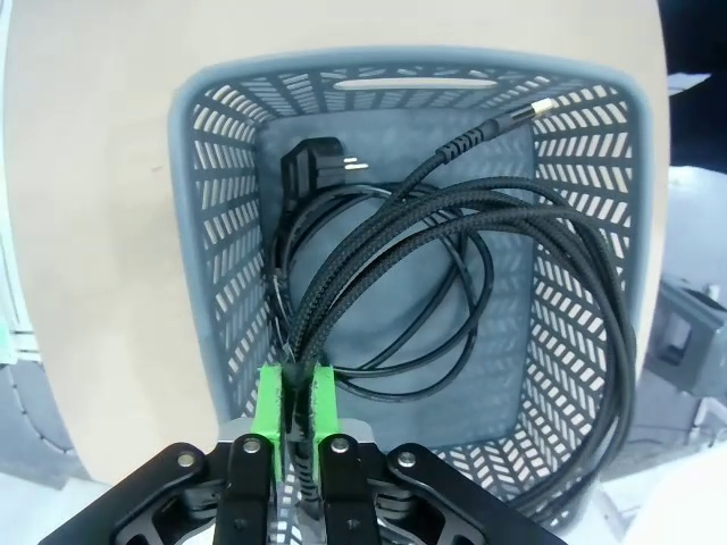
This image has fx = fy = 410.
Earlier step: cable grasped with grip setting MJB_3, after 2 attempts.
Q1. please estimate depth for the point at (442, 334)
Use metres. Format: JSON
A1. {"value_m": 0.316}

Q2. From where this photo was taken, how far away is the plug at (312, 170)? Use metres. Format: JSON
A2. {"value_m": 0.241}

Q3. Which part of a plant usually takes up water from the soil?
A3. The roots

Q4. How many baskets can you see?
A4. There is one basket.

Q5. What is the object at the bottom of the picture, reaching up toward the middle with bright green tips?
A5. It is your gripper, with black jaws and green fingertips.

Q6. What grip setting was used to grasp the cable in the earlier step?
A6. MJB_3

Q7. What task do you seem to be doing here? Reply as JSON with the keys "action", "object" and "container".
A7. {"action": "picking up or putting down", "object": "black braided cable", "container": "plastic basket"}

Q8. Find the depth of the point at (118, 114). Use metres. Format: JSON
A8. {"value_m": 0.256}

